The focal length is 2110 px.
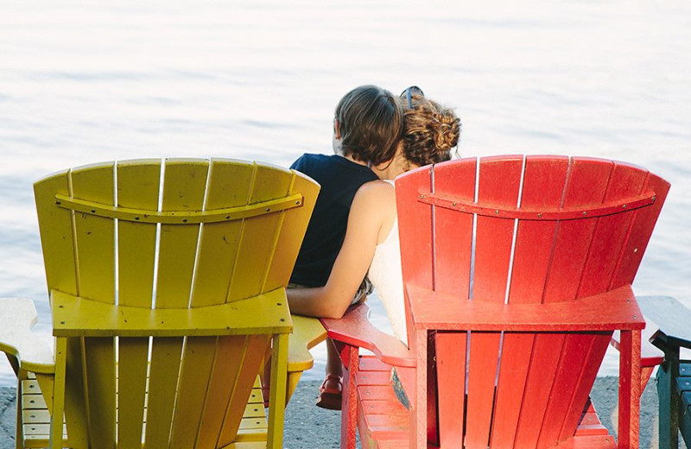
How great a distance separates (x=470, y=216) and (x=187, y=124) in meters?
12.3

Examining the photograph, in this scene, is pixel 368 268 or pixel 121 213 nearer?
pixel 121 213

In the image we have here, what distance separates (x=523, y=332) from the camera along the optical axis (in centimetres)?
529

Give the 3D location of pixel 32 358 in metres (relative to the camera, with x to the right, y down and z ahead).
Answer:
(-0.75, 0.32, 5.06)

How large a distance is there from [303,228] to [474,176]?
1.99 ft

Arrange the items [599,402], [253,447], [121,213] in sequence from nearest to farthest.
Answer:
[121,213], [253,447], [599,402]

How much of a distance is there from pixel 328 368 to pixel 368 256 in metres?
1.37

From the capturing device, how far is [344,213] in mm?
6727

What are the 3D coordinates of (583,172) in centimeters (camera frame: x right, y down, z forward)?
(56, -12, 493)

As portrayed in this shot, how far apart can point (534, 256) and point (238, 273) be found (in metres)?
0.73

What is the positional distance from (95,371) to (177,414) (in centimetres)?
35

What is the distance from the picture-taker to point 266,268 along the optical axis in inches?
210

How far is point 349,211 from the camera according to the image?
656 centimetres

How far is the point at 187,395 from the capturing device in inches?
213

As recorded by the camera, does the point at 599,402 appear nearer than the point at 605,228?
No

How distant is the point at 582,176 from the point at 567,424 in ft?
3.31

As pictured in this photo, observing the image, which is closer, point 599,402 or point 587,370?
point 587,370

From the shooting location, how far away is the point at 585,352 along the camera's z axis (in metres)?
5.45

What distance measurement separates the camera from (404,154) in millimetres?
6906

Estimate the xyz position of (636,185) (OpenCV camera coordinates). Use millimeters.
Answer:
(698, -94, 5059)

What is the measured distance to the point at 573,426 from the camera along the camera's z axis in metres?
5.75

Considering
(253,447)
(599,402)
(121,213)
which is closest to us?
(121,213)

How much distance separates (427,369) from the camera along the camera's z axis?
5562 mm
